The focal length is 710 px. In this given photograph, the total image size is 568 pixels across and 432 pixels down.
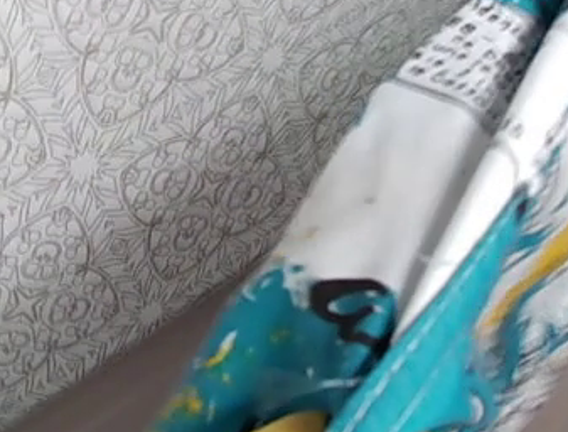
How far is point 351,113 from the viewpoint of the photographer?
90.9 centimetres

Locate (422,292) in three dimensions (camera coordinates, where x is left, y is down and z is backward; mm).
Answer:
(-17, 10, -88)

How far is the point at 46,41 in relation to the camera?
1.985 ft

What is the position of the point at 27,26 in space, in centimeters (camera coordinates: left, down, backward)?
(23.0, -16.3, -58.6)

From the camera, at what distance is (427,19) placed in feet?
3.080

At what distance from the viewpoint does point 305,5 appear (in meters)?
0.789

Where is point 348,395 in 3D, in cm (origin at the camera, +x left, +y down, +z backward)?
(-0.8, 2.2, -8.6)

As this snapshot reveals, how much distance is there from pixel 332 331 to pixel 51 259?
0.655m

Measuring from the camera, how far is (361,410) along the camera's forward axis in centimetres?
8.0

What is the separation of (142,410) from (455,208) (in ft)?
2.222

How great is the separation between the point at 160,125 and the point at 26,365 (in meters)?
0.302

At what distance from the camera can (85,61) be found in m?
0.640

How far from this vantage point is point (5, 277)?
670mm

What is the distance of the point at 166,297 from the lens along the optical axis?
820 mm

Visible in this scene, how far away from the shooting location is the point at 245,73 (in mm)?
770
